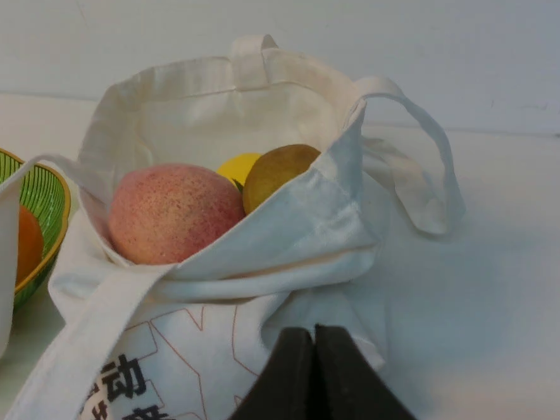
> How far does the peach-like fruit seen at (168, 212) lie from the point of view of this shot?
11.3 inches
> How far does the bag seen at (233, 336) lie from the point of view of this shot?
9.4 inches
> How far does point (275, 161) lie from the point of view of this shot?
12.1 inches
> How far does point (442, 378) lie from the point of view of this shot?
12.4 inches
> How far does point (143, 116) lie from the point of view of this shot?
16.4 inches
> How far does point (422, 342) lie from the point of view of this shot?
13.3 inches
